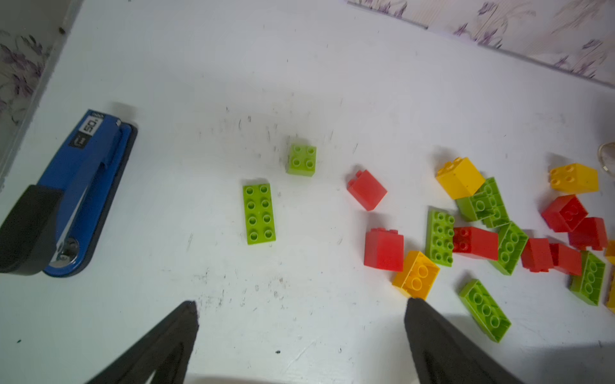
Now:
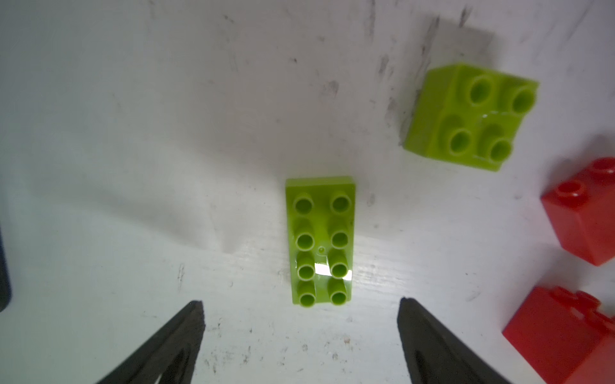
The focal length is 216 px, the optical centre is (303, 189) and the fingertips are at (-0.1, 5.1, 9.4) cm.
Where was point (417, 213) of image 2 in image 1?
[300, 199]
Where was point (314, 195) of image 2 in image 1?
[253, 186]
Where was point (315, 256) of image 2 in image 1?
[256, 214]
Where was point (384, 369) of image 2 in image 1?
[308, 303]
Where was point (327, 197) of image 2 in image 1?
[258, 187]
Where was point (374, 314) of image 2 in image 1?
[293, 257]
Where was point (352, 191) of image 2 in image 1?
[268, 185]
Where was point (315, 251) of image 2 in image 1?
[255, 211]
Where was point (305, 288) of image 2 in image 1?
[252, 231]
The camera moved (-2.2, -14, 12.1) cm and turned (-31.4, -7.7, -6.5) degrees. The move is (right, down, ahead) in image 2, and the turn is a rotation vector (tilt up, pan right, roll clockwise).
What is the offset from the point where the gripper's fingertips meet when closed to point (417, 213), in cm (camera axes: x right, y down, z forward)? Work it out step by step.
Match in image 1: (300, 199)
Lens distortion: small
Without the rotation = (300, 199) rotated by (31.4, 7.7, 6.5) degrees = (338, 72)
Disparity in y = 72 − 213 = -141 px
Pixels from centre = 72 − 189 = -117 px
Depth = (focal length × move down − pixels from centre × move ahead) / disparity = (216 × (-14) − (-117) × 12.1) / (-141) = (-3024 − (-1415.7)) / (-141) = -1608.3 / (-141) = 11.4 cm
Right of the camera = (x − centre x) × depth / focal length = (417 − 303) × 11.4 / 216 = 6.0 cm
Down from the camera = (y − centre y) × depth / focal length = (213 − 189) × 11.4 / 216 = 1.3 cm
From the fingertips = (right, down, depth) − fingertips = (6.0, 1.3, 11.4) − (-0.1, 5.1, 9.4) = (6.1, -3.8, 2.0) cm
Between the fingers? no
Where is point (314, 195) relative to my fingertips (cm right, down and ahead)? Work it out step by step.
Match in image 1: (253, 186)
Lens distortion: small
Without the rotation = (253, 186) rotated by (31.4, 7.7, 6.5) degrees = (286, 49)
Disparity in y = 49 − 195 = -146 px
Pixels from centre = 49 − 189 = -140 px
Depth = (focal length × move down − pixels from centre × move ahead) / disparity = (216 × (-14) − (-140) × 12.1) / (-146) = (-3024 − (-1694)) / (-146) = -1330 / (-146) = 9.1 cm
Right of the camera = (x − centre x) × depth / focal length = (314 − 303) × 9.1 / 216 = 0.5 cm
Down from the camera = (y − centre y) × depth / focal length = (195 − 189) × 9.1 / 216 = 0.3 cm
From the fingertips = (right, down, depth) − fingertips = (0.5, 0.3, 9.1) − (-0.1, 5.1, 9.4) = (0.6, -4.8, -0.3) cm
Between the fingers? no
